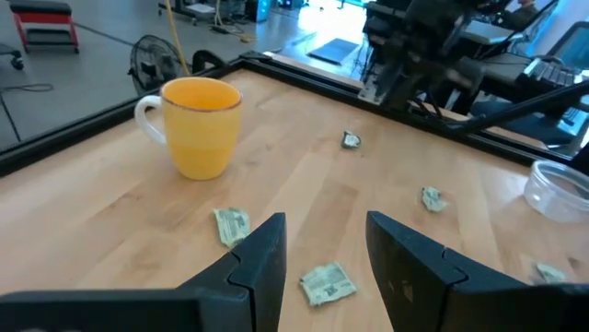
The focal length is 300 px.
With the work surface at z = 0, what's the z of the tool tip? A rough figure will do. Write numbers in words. Seven inches
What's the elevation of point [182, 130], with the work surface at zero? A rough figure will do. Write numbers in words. Three inches
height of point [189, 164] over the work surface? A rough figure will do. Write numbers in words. One inch
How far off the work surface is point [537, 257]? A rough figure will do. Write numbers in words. Zero inches
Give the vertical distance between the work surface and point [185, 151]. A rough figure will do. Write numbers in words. Two inches
